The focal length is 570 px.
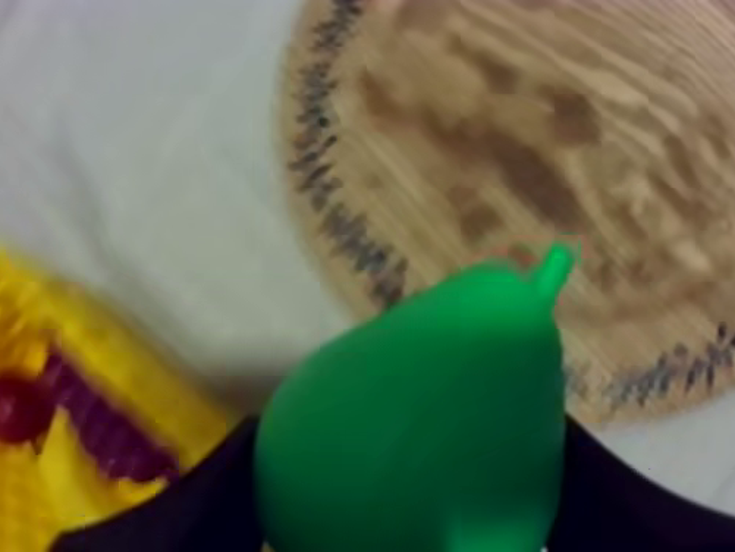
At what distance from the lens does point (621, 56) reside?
0.266 m

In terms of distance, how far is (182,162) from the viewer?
31.9 centimetres

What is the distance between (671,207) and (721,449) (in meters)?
0.134

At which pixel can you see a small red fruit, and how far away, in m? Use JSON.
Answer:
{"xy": [12, 407], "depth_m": 0.295}

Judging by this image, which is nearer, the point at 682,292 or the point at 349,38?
the point at 682,292

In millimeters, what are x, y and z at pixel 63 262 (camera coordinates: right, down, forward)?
(-201, -10, 336)

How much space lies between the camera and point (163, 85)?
0.323 meters

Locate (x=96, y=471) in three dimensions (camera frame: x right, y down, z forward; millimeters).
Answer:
(-164, 117, 298)

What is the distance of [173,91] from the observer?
32.2 cm

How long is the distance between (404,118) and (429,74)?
1.12 inches

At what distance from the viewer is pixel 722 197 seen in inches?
9.96

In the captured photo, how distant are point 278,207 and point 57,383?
0.549ft

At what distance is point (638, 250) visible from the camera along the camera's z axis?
26.4 centimetres

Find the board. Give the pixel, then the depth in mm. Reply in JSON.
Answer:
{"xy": [603, 176], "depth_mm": 269}

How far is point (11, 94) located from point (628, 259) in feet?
1.419

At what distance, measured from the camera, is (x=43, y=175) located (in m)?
0.342

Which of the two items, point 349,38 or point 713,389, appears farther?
point 349,38

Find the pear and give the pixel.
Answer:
(418, 420)

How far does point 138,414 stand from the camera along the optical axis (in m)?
0.204
